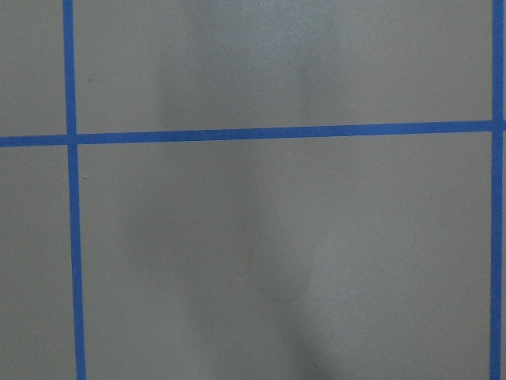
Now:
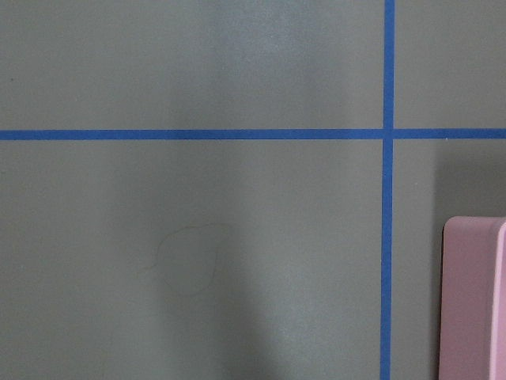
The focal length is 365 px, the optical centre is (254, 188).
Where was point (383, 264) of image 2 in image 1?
[492, 264]
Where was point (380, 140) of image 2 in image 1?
[489, 133]
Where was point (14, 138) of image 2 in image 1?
[95, 142]
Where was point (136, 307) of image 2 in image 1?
[229, 315]
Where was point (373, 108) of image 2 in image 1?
[481, 98]
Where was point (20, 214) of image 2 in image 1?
[104, 222]
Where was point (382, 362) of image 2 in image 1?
[491, 367]
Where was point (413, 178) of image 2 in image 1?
out of view
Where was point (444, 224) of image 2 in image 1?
out of view
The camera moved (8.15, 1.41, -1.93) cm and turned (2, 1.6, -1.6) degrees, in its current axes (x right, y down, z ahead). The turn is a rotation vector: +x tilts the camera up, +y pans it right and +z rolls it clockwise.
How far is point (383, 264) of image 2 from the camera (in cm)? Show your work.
Same point in image 1: (492, 264)
Lens distortion: small
Corrected for the turn = (492, 264) rotated by (-2, -1.6, 1.6) degrees = (477, 282)
Parallax in x = 477 - 383 = 94 px
Pixels from centre = 477 - 254 = 223 px
Depth = (focal length · move right - pixels from centre · move ahead) / parallax = (365 · 8.15 - 223 · (-1.93)) / 94 = (2974.75 - (-430.39)) / 94 = 3405.14 / 94 = 36.2 cm
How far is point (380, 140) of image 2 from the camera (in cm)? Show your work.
Same point in image 1: (489, 133)
Lens distortion: small
Corrected for the turn = (489, 133) rotated by (-2, -1.6, 1.6) degrees = (475, 153)
Parallax in x = 475 - 380 = 95 px
Pixels from centre = 475 - 254 = 221 px
Depth = (focal length · move right - pixels from centre · move ahead) / parallax = (365 · 8.15 - 221 · (-1.93)) / 95 = (2974.75 - (-426.53)) / 95 = 3401.28 / 95 = 35.8 cm
